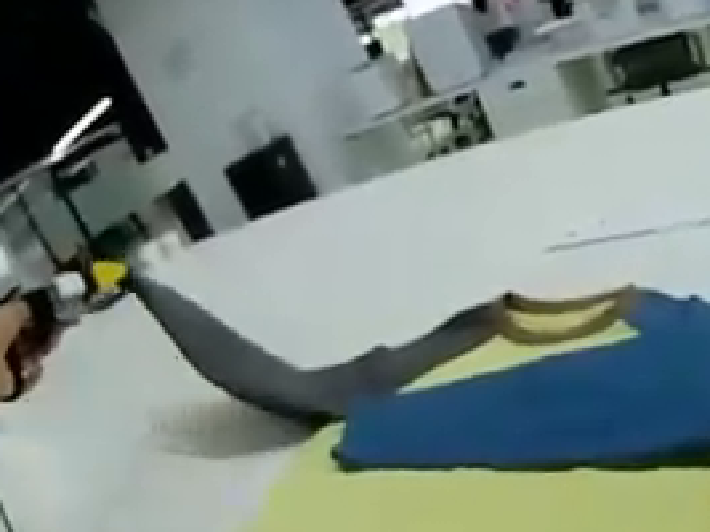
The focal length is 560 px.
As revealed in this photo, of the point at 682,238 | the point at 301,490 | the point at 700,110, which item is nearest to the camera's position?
the point at 301,490

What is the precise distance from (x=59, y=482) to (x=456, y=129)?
3.985m

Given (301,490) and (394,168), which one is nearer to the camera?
(301,490)

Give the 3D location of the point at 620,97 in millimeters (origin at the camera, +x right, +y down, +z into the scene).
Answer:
(1614, -1072, 3094)

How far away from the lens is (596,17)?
210.4 cm

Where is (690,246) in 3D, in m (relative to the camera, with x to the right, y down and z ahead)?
(0.323, -0.025, 0.478)

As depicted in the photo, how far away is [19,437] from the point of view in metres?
0.928

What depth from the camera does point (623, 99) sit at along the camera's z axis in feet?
10.348

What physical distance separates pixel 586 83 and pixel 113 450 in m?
2.675

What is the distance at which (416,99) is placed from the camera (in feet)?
8.962

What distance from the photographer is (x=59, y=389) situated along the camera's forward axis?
1.071 metres

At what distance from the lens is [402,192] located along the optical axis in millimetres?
1152

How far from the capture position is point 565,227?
0.651 metres

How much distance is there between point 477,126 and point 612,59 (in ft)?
4.550

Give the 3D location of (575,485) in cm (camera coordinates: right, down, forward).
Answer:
(13.2, 13.0, 30.1)

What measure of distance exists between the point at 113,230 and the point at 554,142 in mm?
6666

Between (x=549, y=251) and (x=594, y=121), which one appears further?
(x=594, y=121)

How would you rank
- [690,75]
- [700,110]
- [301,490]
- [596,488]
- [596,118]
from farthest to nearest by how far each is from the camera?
1. [690,75]
2. [596,118]
3. [700,110]
4. [301,490]
5. [596,488]

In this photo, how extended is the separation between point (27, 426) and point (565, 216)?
103.9 cm

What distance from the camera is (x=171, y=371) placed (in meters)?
0.833

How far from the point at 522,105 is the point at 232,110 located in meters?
1.668

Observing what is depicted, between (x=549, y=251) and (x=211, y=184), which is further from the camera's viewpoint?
(x=211, y=184)

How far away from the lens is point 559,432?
13.53 inches
